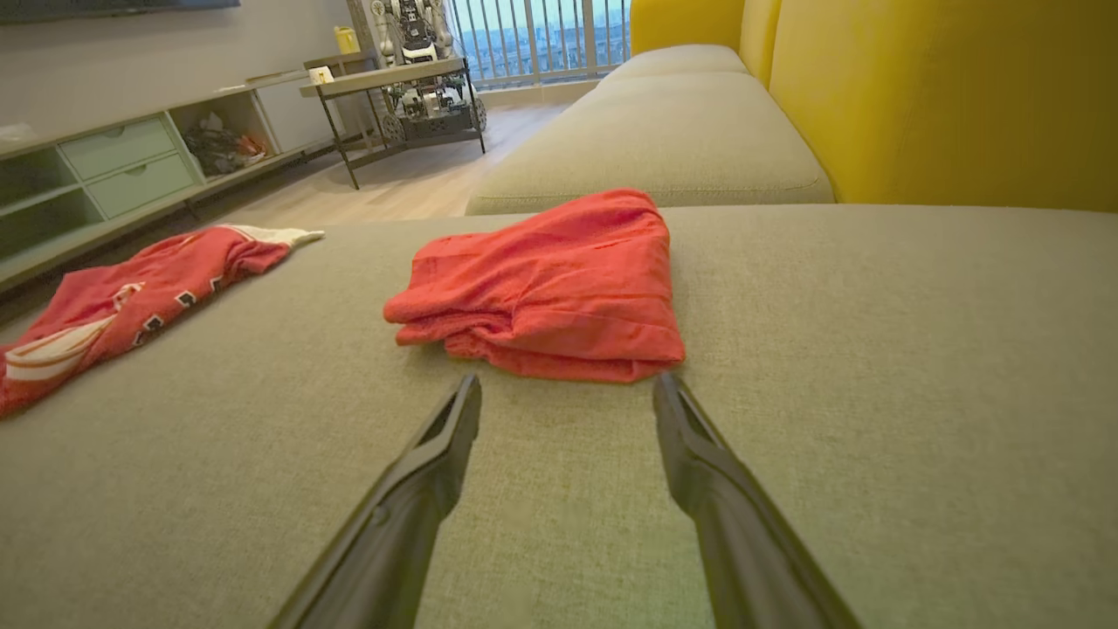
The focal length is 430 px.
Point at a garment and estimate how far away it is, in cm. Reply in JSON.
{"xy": [541, 295], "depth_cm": 22.1}
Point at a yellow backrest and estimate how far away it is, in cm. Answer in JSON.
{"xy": [945, 97], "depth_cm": 43.3}
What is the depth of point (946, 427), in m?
0.184
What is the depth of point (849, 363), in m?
0.218
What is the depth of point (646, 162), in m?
0.643
